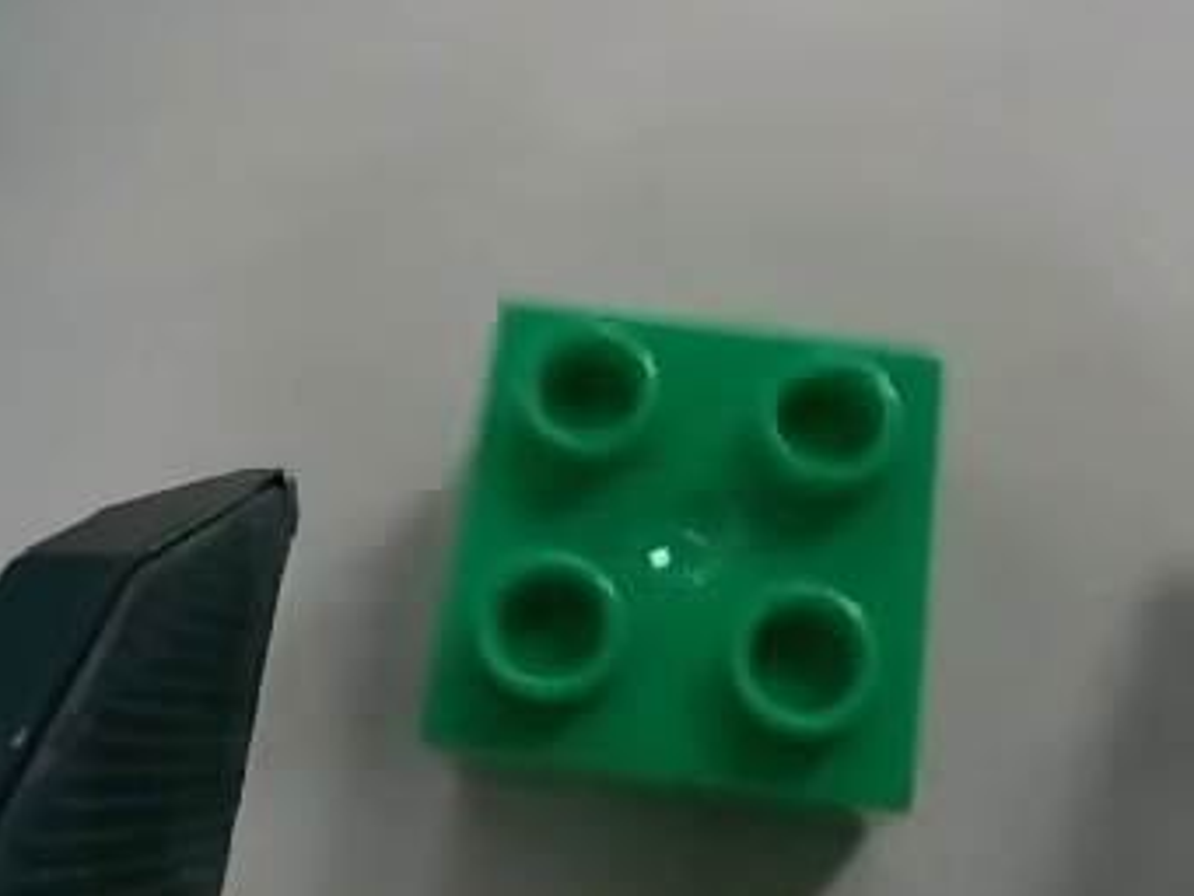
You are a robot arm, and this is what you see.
For my lab report, what is the width of the green block at (691, 558)? Reply in plain English.
Answer: Somewhere near 3.2 cm.
What's the range from the camera to the green block at (691, 558)? Reply in plain English.
Answer: It's roughly 9.4 cm from the lens.
